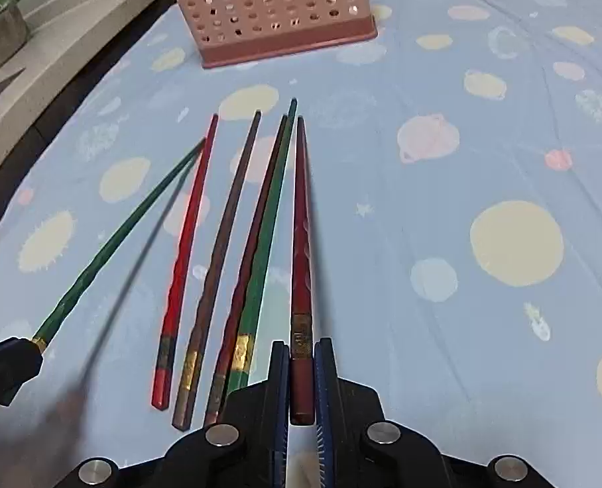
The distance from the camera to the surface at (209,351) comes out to 197 mm.
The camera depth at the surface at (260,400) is 90 mm.
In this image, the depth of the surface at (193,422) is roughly 176 mm.
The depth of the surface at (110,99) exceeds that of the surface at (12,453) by 235 mm.
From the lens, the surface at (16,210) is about 333 mm away.
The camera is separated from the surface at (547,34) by 309 mm.
